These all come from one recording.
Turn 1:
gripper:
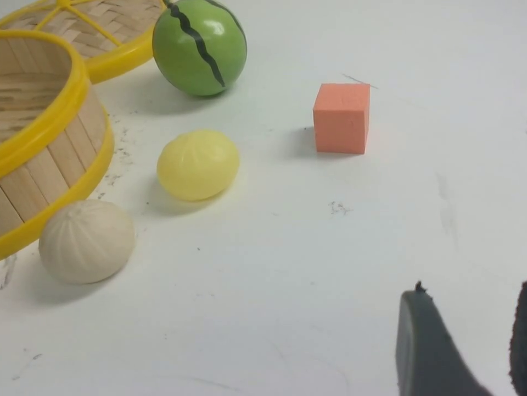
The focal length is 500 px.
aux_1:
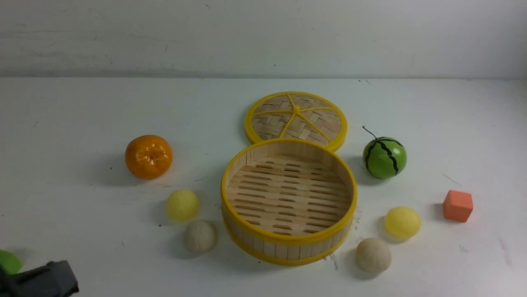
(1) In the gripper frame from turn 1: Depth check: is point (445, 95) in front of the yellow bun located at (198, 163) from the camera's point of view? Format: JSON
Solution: {"value": false}
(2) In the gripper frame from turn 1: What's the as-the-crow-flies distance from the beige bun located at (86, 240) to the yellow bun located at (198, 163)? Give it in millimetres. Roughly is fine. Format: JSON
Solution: {"value_mm": 79}
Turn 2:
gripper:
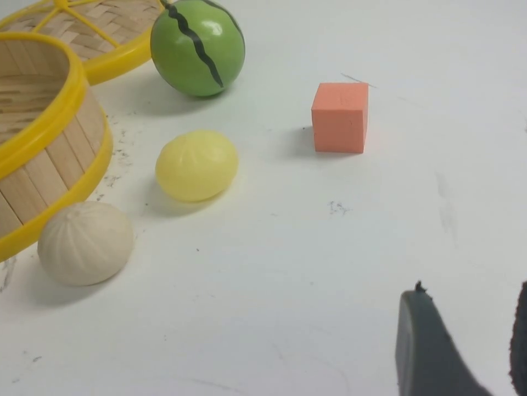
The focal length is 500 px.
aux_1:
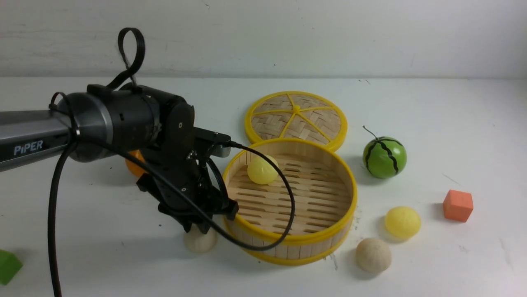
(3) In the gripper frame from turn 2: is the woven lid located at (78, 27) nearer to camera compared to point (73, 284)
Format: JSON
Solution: {"value": false}
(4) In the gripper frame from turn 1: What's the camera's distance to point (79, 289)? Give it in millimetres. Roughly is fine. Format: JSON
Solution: {"value_mm": 290}
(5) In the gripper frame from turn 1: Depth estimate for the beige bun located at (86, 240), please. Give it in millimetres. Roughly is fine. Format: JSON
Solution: {"value_mm": 273}
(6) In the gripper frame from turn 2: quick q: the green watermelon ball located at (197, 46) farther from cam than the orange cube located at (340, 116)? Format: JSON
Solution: {"value": true}
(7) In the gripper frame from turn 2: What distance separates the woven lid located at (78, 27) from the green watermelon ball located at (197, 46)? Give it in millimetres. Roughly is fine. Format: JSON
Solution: {"value_mm": 189}
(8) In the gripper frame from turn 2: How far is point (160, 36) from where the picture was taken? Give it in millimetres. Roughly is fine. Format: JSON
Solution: {"value_mm": 378}
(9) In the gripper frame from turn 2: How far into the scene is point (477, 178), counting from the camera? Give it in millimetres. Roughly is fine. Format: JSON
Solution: {"value_mm": 299}
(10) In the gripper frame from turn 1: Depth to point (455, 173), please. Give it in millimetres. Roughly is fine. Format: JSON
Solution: {"value_mm": 307}
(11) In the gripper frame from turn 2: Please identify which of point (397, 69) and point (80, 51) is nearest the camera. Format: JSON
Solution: {"value": "point (397, 69)"}
